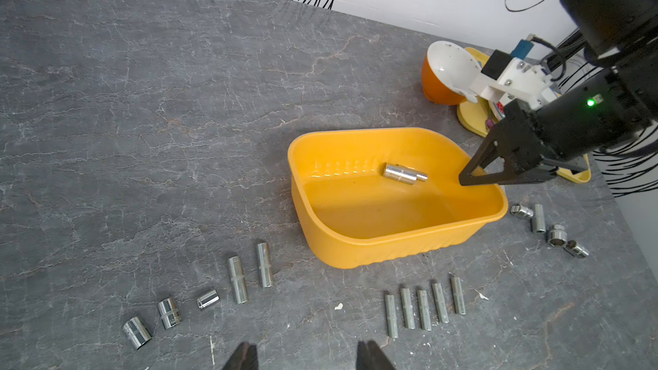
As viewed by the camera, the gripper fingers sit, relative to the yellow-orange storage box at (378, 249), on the left.
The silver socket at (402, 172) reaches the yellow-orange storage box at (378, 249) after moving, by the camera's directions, 6.8 cm to the left, 8.9 cm down and 11.4 cm back.
